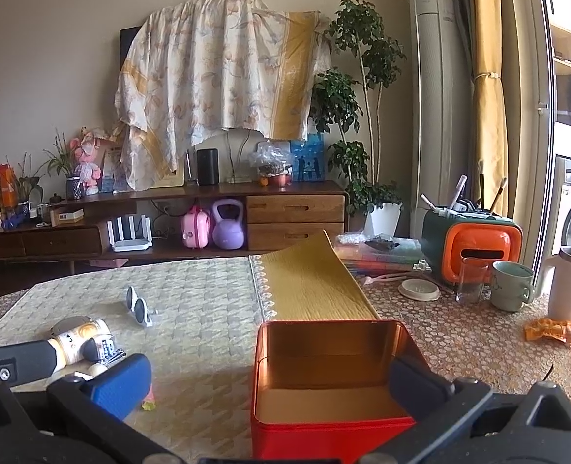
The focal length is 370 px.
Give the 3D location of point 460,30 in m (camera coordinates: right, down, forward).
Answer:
(0.883, -1.047, 1.502)

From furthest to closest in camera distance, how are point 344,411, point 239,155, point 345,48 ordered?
1. point 239,155
2. point 345,48
3. point 344,411

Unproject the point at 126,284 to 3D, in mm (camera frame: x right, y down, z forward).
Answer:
(-329, 103, 704)

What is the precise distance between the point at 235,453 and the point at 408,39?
2.154 metres

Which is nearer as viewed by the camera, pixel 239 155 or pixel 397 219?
pixel 397 219

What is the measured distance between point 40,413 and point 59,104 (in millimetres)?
2496

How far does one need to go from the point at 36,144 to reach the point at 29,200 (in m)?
0.391

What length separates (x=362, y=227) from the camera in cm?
188.7

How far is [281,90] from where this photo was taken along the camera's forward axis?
6.347 feet

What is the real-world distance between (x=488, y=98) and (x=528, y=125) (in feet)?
0.776

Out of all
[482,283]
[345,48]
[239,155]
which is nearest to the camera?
[482,283]

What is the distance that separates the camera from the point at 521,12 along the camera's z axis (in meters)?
1.260

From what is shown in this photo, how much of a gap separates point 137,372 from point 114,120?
222.3cm

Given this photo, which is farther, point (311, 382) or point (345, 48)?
point (345, 48)

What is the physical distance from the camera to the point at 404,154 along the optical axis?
194.1 cm

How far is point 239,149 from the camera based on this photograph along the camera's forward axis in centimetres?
211.9

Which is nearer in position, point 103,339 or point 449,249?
point 103,339

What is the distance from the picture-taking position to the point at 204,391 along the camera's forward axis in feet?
1.295

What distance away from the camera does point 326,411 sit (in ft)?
1.181

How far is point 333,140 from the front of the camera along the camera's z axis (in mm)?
2030

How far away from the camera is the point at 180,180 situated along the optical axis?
2.063 metres

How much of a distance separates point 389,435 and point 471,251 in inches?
18.90

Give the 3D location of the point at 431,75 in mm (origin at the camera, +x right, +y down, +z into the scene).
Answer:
(739, -815, 1649)
